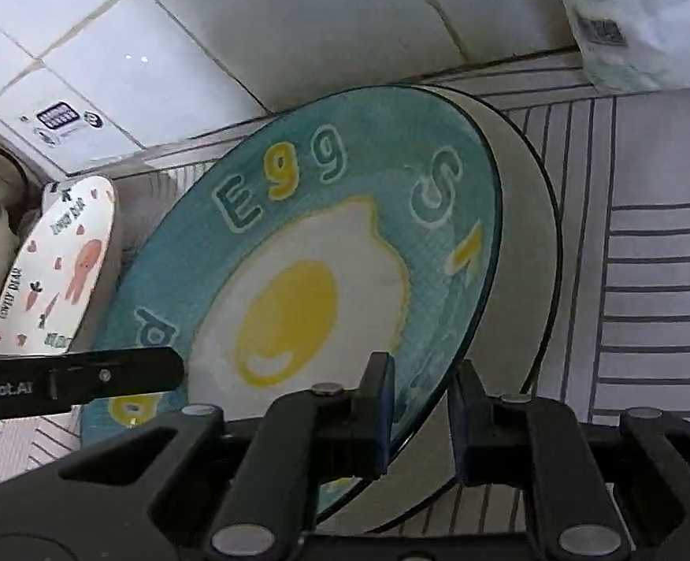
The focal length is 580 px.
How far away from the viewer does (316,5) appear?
287 mm

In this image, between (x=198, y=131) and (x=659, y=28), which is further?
(x=198, y=131)

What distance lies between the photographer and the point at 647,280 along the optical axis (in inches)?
7.26

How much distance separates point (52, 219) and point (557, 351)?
44.2 centimetres

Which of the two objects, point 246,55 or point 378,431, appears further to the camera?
point 246,55

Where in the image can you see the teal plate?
(306, 277)

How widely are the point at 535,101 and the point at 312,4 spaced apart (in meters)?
0.129

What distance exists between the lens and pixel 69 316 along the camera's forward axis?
41.8cm

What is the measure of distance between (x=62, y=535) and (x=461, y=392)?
0.243ft

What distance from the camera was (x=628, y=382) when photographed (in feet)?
0.572

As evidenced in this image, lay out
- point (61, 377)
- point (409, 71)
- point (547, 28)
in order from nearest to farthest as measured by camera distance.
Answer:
point (61, 377) → point (547, 28) → point (409, 71)

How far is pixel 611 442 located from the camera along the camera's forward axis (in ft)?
0.277

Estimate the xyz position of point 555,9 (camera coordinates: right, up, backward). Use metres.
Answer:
(0.097, 0.127, -0.242)

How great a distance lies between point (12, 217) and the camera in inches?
23.69

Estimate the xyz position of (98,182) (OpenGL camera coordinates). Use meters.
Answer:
(-0.197, 0.074, -0.433)

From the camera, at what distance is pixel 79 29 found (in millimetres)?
348

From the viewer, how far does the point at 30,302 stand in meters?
0.471

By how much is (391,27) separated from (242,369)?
188mm
